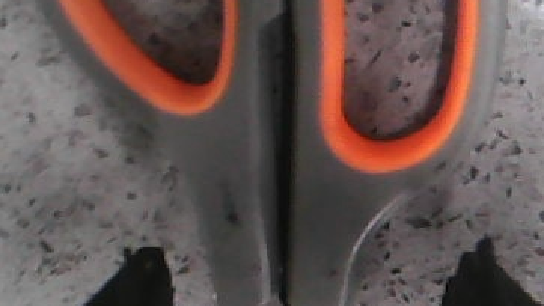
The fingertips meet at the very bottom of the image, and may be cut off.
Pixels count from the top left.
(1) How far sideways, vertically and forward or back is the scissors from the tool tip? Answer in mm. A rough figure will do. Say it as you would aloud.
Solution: Left three millimetres, up eight millimetres, forward eighteen millimetres.
